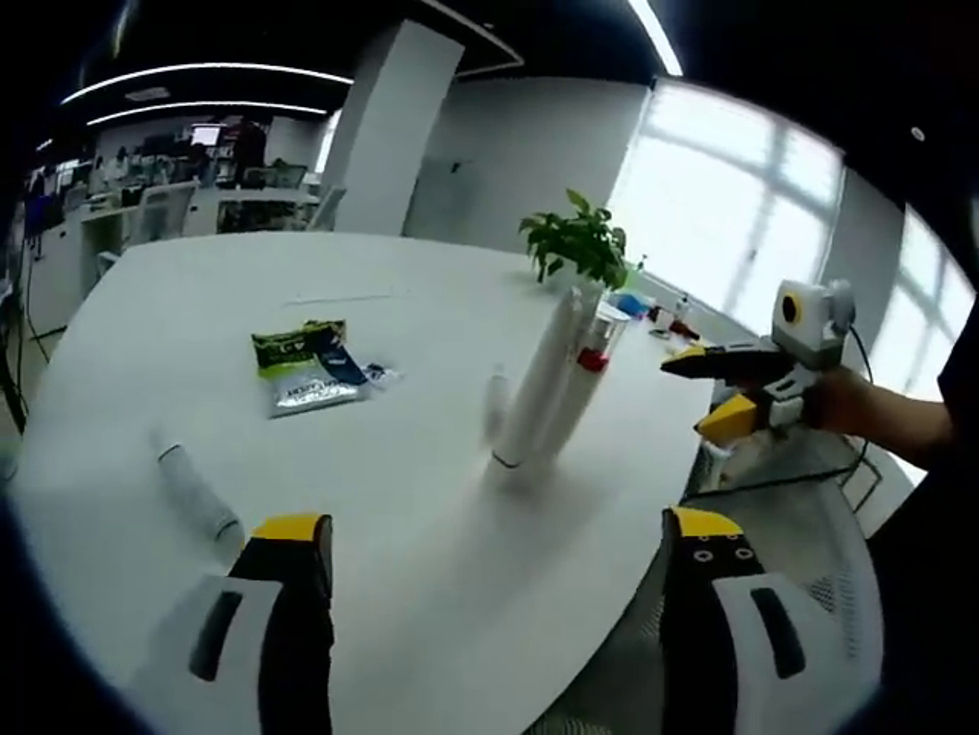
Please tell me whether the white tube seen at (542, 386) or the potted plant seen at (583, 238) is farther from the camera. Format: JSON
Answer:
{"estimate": "potted plant"}
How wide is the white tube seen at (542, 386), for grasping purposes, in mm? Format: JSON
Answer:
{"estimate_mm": 27}
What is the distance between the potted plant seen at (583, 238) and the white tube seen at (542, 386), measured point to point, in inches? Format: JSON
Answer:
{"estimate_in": 33.9}
